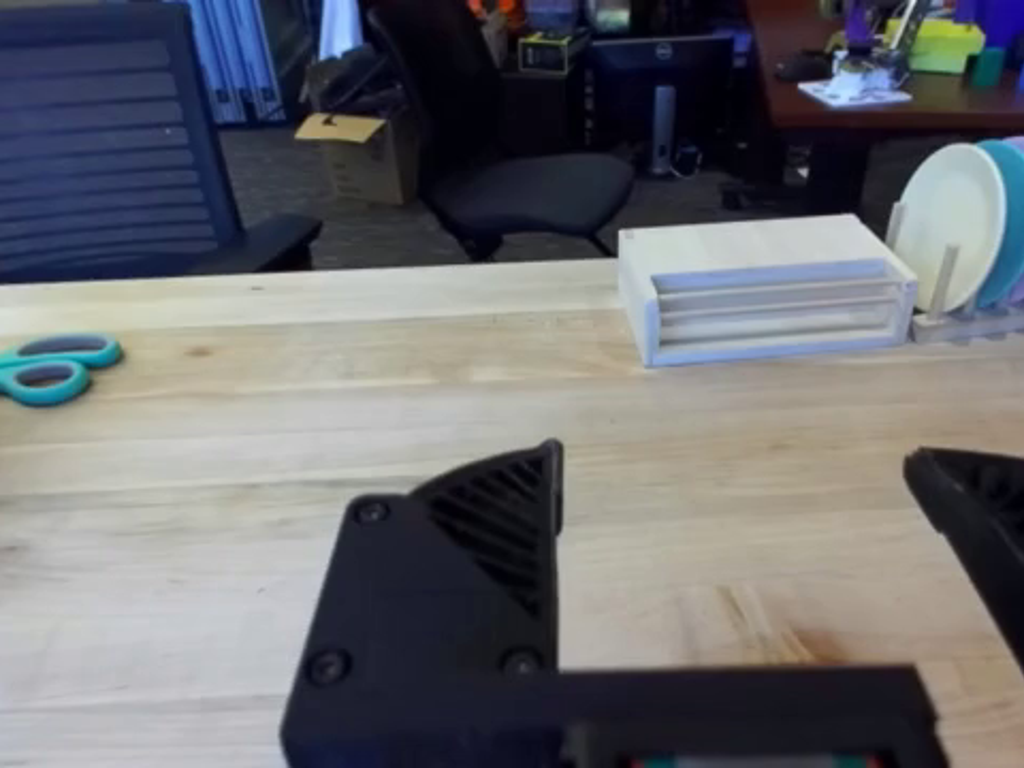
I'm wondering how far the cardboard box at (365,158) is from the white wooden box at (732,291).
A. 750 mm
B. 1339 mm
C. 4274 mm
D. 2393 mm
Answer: D. 2393 mm
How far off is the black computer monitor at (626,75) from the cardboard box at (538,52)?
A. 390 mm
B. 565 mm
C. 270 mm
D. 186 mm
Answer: A. 390 mm
